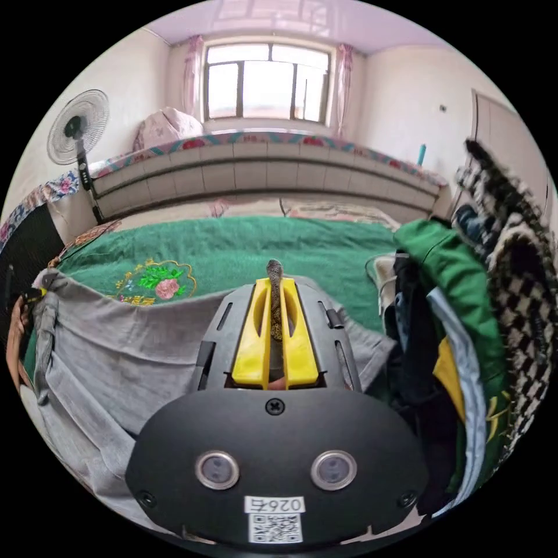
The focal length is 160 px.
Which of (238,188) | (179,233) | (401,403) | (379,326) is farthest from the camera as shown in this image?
(238,188)

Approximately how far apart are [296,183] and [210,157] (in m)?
0.889

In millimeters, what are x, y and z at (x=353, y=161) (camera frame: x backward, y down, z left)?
(-1400, -1326, -782)

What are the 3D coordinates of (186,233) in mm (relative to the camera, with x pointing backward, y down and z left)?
(-632, -219, 418)

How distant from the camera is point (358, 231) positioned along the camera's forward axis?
717mm

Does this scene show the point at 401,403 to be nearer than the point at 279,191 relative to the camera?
Yes

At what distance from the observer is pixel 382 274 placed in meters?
0.461

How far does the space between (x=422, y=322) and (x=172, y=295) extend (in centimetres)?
63.4

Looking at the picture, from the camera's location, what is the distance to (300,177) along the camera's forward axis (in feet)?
4.832

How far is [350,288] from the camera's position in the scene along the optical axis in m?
0.488

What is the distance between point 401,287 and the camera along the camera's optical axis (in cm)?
32.0

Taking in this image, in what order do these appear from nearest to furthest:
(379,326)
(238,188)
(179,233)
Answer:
1. (379,326)
2. (179,233)
3. (238,188)

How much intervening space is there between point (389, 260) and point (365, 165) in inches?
67.68

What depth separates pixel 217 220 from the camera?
0.697 meters

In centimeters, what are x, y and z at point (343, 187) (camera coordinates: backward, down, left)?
(-160.6, -109.4, -70.3)

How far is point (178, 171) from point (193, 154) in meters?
0.222

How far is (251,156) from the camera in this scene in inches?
49.27

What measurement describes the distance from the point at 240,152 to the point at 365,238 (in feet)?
4.435

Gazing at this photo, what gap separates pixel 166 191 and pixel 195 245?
1.332 metres

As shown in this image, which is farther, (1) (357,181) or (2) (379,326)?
(1) (357,181)

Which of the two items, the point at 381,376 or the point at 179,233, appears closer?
the point at 381,376

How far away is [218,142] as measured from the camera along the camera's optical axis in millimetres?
1087

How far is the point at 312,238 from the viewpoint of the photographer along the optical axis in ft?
2.128
